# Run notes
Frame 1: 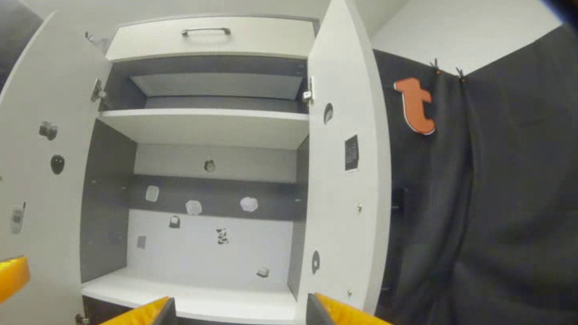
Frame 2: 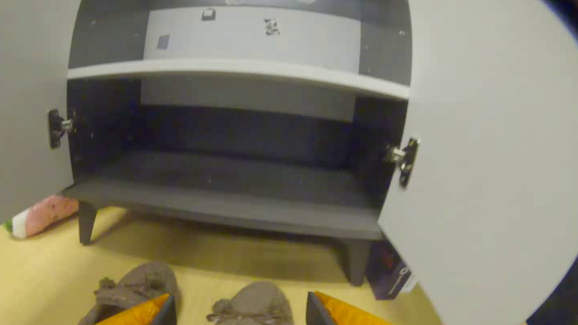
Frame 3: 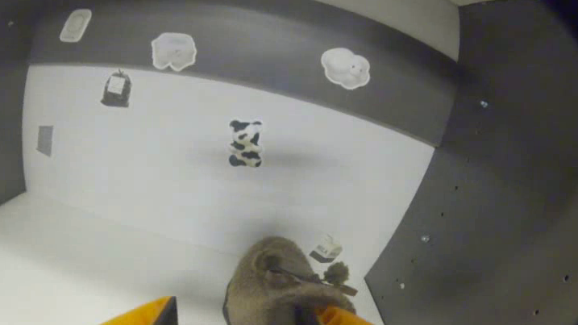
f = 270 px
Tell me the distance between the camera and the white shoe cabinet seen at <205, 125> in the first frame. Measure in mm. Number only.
573
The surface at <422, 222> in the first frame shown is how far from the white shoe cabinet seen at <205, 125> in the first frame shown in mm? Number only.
843
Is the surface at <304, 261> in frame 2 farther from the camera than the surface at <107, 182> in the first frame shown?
No
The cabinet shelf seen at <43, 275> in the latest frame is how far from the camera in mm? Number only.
133
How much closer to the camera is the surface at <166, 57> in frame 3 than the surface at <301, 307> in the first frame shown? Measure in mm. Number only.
182
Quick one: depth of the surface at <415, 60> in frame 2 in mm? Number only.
270
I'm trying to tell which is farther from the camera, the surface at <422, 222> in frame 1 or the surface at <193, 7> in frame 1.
surface at <193, 7> in frame 1
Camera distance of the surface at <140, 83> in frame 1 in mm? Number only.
626
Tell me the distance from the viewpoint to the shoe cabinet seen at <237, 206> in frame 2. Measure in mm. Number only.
324
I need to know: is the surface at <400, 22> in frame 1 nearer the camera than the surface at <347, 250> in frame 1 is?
No
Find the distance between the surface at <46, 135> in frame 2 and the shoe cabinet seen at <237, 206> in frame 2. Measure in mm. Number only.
293
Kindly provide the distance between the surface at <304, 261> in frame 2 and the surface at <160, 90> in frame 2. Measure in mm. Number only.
509
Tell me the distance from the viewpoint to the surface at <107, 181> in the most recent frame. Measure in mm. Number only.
237
